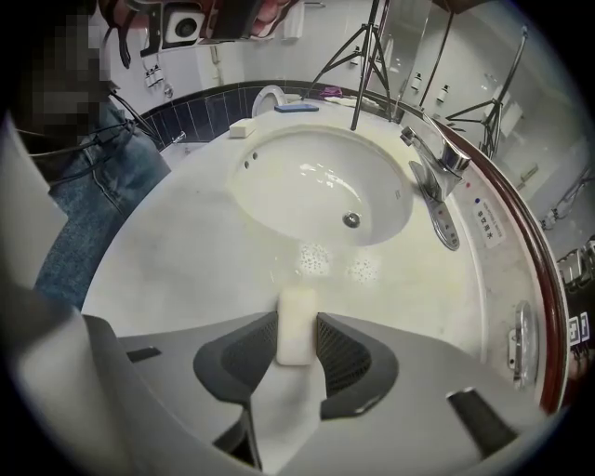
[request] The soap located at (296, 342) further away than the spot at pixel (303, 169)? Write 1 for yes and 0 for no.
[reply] 0
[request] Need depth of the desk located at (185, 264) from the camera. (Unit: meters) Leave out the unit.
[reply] 0.121
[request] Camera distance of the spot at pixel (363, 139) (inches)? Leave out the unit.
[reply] 13.1
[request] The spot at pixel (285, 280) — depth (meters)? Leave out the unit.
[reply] 0.125
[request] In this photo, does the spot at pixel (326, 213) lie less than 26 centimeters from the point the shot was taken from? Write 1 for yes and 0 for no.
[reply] 0
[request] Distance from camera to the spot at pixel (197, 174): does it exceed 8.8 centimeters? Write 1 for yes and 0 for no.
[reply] 1
